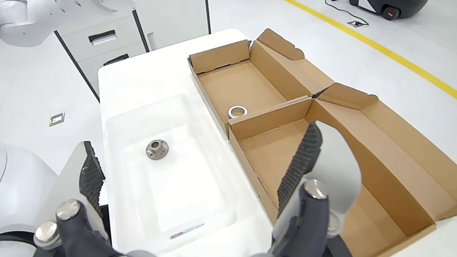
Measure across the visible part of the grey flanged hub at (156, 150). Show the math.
True size ≈ 5.4 cm
Opposite edges: (149, 158), (165, 141)
Size in the image = √((165 − 149)² + (158 − 141)²) = 23 px
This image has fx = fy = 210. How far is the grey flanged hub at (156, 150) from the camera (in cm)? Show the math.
Distance from the camera = focal length × true size / size in the image = 210 × 5.4 / 23 = 49.3 cm
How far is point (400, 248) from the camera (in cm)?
27.9
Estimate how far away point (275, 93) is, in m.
0.61
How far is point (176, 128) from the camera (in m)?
0.57
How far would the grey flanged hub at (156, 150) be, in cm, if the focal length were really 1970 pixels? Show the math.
Distance from the camera = focal length × true size / size in the image = 1970 × 5.4 / 23 = 462.5 cm
